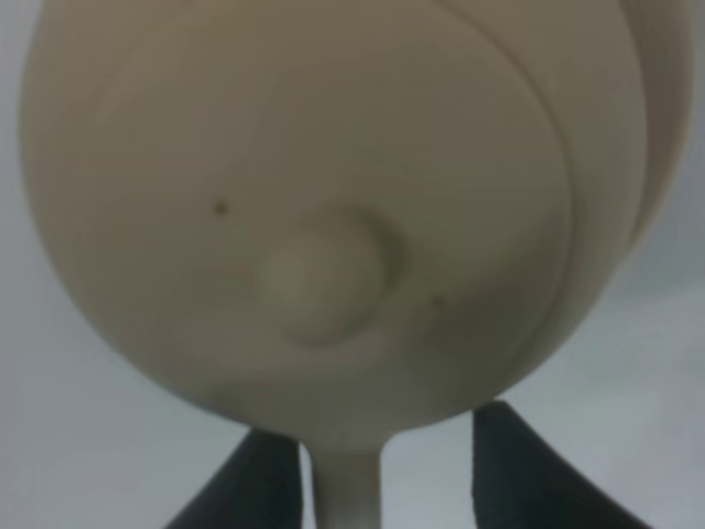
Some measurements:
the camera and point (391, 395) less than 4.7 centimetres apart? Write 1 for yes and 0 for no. 0
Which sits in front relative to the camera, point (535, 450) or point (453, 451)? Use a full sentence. Comparing point (535, 450) and point (453, 451), the smaller distance from the camera belongs to point (535, 450).
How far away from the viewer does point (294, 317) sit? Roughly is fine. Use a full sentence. In this image, the depth of point (294, 317) is roughly 9 centimetres.
